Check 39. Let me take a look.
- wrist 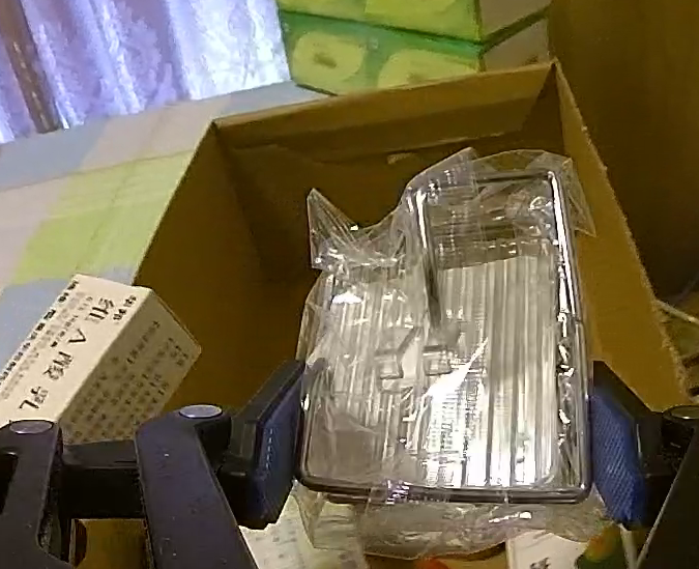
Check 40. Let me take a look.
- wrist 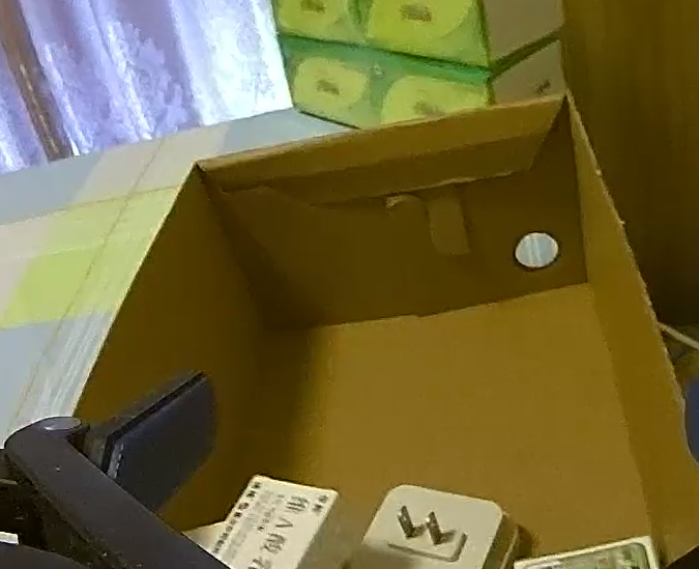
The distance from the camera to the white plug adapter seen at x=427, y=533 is 31.8 cm.
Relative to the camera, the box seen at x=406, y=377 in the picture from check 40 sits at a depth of 44.2 cm.
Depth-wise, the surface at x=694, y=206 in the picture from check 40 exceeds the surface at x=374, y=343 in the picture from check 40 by 37.5 cm.
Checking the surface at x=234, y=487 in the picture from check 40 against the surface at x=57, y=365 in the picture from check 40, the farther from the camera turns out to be the surface at x=57, y=365 in the picture from check 40.
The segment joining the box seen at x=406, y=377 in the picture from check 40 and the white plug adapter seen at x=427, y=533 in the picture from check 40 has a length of 13.5 cm.
